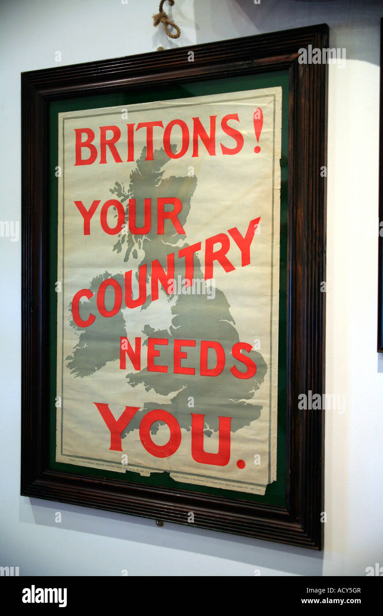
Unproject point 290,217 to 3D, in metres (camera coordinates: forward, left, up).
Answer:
(1.11, -0.26, 0.23)

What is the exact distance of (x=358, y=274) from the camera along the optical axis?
1091mm

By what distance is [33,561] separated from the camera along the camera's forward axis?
4.53 feet

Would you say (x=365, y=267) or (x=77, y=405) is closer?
(x=365, y=267)

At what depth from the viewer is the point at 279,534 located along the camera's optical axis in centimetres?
111

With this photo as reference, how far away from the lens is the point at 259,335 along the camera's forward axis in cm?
114

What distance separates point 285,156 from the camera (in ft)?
3.65

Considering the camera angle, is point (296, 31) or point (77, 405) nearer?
point (296, 31)

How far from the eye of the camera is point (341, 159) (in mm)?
1092

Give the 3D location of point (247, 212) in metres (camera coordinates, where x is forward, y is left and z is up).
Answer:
(1.14, -0.15, 0.26)

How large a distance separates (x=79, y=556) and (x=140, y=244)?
3.23 feet

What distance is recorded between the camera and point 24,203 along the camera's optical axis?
1376 millimetres

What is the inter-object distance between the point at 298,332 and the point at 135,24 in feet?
3.32

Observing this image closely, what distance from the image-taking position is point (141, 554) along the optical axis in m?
1.26

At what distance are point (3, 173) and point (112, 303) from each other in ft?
2.01

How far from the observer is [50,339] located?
136 centimetres

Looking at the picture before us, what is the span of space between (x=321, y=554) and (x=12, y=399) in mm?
1043

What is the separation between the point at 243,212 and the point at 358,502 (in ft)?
2.64

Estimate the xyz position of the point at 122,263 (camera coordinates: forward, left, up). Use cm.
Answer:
(126, 20, 13)

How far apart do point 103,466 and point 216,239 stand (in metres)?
0.75
